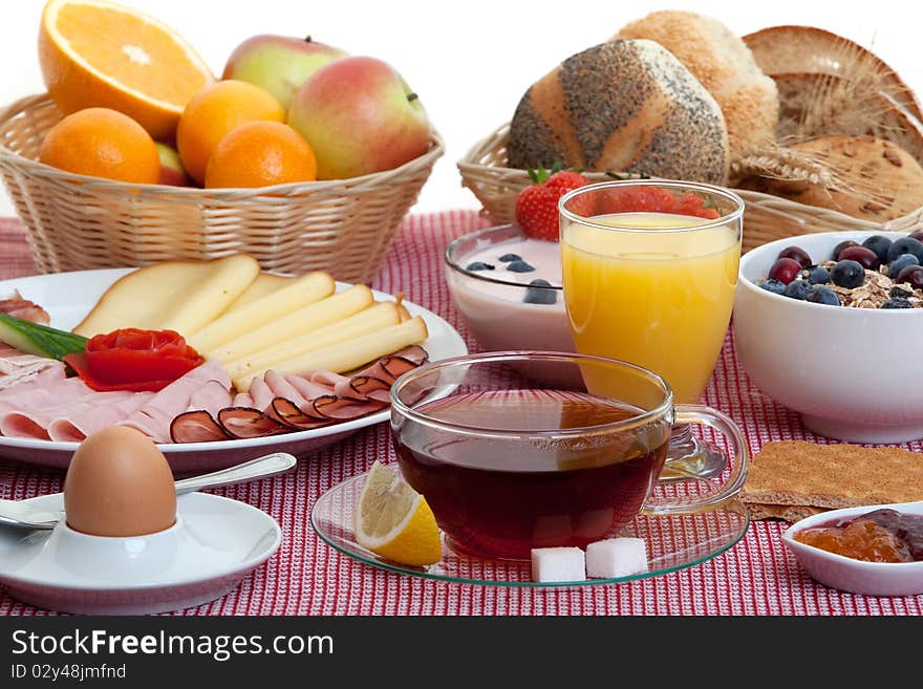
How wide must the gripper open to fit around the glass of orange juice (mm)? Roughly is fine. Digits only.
71
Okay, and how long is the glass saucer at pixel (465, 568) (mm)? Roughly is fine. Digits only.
147
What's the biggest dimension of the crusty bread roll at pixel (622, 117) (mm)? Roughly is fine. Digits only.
108
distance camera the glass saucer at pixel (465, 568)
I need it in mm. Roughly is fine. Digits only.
659
